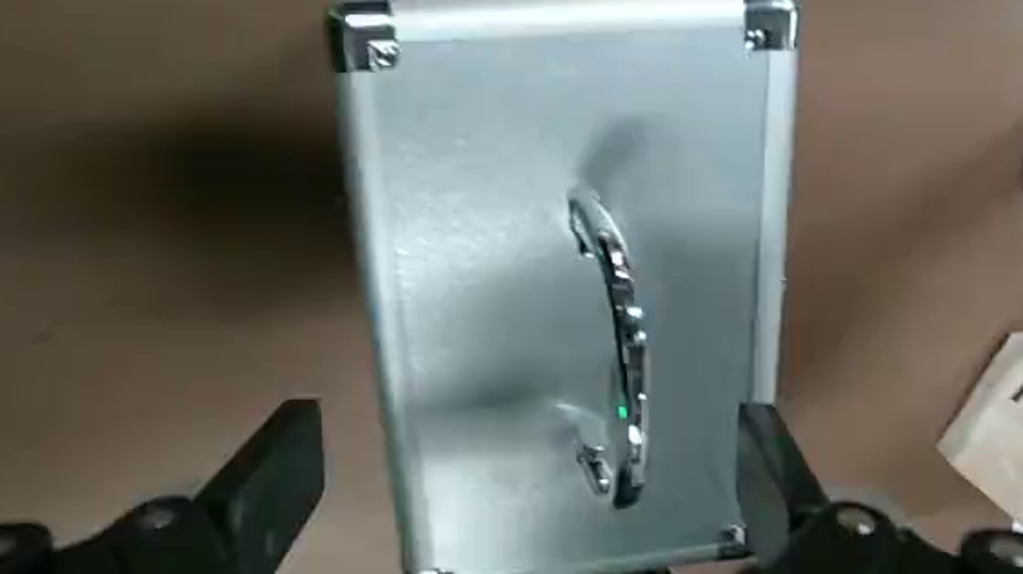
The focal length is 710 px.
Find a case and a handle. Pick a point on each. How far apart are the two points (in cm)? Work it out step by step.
Case: pixel (566, 146), depth: about 23.6 cm
Handle: pixel (598, 237), depth: about 22.7 cm
Difference across the image: about 3.2 cm
Depth difference = 23.6 - 22.7 = 0.9 cm
Distance = sqrt(difference across the image^2 + depth difference^2) = sqrt(3.2^2 + 0.9^2) = 3.3 cm
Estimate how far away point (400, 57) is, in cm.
22.0
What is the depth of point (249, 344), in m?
0.410
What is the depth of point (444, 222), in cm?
23.8
